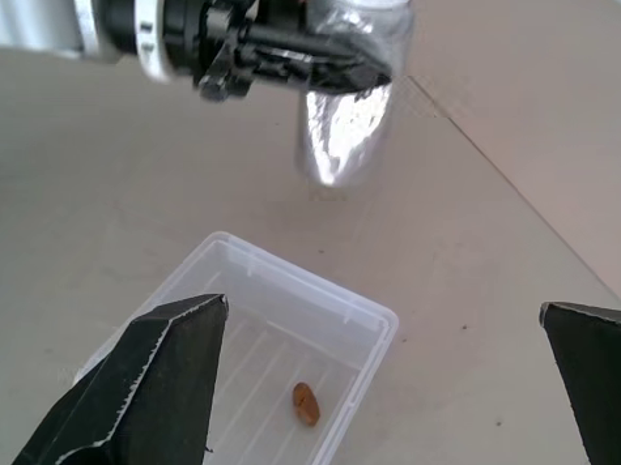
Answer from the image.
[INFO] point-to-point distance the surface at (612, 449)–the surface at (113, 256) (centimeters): 28.5
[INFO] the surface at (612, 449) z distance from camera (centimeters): 7.6
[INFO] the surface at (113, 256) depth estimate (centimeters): 31.0
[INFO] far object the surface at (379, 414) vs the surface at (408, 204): surface at (408, 204)
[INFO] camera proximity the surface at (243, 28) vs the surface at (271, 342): surface at (243, 28)
